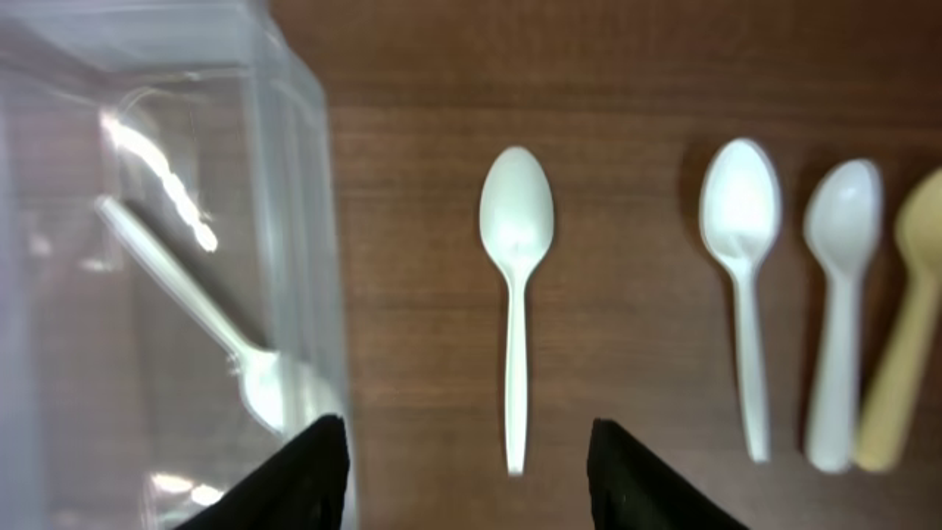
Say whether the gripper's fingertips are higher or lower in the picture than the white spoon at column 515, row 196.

Lower.

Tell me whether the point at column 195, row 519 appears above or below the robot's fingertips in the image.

Below.

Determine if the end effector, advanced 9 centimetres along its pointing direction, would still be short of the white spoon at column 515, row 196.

Yes.

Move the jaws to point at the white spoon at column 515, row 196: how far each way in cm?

Right: 2.3 centimetres, up: 0.3 centimetres.

